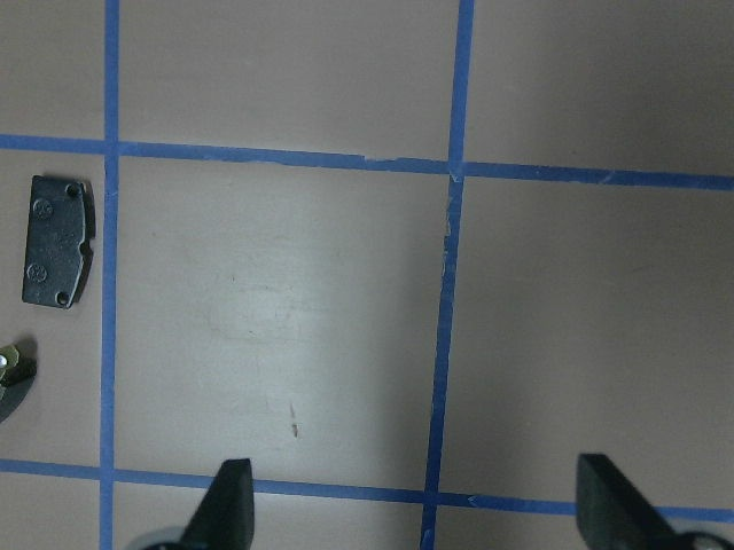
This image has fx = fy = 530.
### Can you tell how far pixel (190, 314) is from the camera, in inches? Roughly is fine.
Approximately 15 in.

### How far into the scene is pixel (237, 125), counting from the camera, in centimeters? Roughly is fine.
Estimated at 37 cm.

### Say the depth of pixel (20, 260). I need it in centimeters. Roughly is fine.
38 cm or so.

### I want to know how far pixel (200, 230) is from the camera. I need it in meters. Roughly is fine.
Somewhere near 0.37 m.

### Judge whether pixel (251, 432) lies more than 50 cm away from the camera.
no

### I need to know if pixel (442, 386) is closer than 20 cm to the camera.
no

